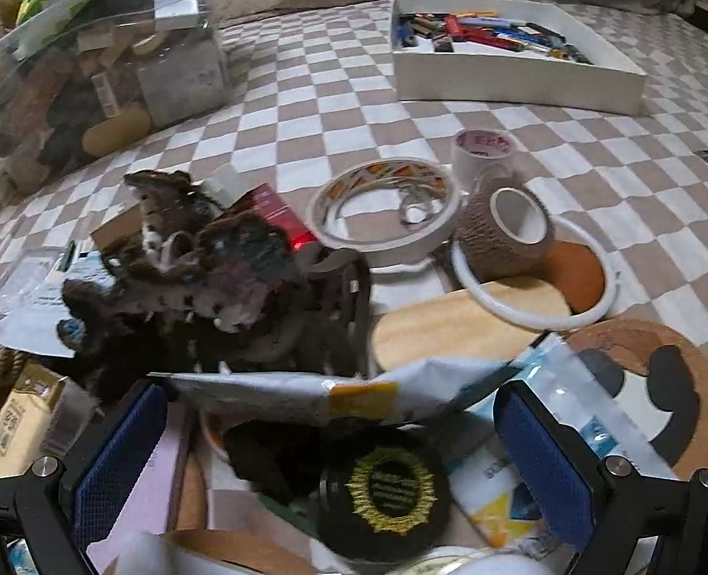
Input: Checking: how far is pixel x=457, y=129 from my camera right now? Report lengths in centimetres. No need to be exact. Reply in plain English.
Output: 29cm.
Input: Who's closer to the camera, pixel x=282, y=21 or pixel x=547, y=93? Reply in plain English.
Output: Pixel x=547, y=93, I think.
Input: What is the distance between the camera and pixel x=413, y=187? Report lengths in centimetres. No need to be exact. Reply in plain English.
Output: It's about 24cm away.
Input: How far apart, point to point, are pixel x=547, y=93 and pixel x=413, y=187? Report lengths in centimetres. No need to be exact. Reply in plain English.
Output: ~20cm
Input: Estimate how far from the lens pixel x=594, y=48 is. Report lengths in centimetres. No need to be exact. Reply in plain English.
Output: About 35cm.
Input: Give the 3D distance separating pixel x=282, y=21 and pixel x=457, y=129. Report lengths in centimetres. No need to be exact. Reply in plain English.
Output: It comes to 54cm.
